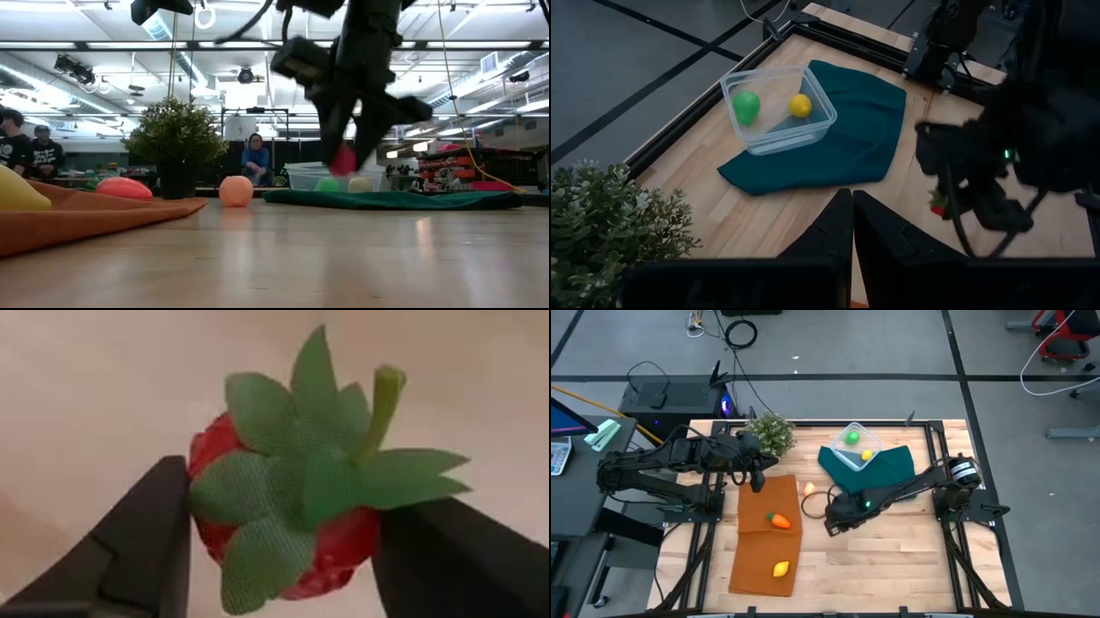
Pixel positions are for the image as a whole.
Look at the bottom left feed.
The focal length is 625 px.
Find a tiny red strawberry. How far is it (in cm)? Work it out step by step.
Pixel: (289, 511)
Edge pixels: (229, 376), (364, 560)
Size in the image = √((364 - 229)² + (560 - 376)²) = 228 px
Real size ≈ 3.4 cm
Distance from the camera = focal length × real size / size in the image = 625 × 3.4 / 228 = 9.3 cm
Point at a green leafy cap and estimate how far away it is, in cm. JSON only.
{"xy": [317, 466], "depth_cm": 8.8}
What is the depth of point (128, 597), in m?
0.062
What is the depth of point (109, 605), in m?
0.060
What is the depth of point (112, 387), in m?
0.169
